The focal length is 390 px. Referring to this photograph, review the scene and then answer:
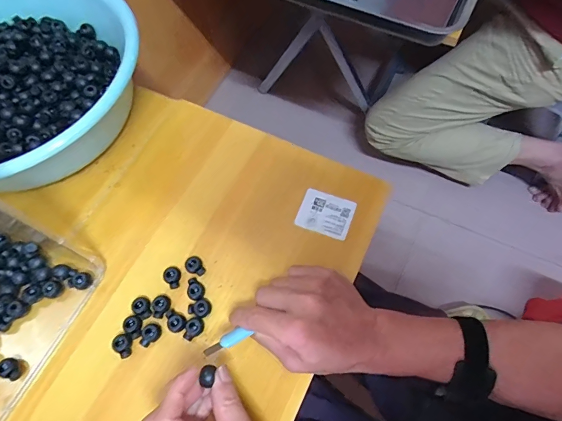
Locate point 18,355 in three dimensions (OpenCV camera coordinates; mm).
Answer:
(-250, 139, 387)

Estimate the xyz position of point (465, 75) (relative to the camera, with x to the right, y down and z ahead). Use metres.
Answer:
(0.343, -0.250, 0.696)

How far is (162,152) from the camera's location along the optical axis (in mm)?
461

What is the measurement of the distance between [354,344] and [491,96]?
0.58 m

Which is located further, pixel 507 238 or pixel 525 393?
pixel 507 238

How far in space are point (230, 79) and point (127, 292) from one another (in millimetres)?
758

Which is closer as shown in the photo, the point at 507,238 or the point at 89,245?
the point at 89,245

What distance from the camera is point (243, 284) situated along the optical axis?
1.325 feet

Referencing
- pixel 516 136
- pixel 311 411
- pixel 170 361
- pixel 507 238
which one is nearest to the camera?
pixel 170 361

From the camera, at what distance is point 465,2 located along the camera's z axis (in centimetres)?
47.6

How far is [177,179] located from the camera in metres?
0.45

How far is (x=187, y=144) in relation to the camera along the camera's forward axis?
0.46m

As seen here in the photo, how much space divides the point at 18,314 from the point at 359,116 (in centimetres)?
88.9

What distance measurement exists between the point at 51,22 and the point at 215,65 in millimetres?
509

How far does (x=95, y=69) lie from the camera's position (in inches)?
18.82

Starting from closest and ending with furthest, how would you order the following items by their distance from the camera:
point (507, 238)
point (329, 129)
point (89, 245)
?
point (89, 245), point (507, 238), point (329, 129)

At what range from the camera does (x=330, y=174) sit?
44.2 cm

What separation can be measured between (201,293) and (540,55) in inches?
24.48

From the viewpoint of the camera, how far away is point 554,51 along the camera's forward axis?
0.57m

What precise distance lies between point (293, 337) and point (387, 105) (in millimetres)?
628

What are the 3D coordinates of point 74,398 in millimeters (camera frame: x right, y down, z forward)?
(-187, 172, 366)

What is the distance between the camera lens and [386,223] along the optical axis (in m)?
0.89

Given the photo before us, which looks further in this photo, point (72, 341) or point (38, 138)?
point (38, 138)
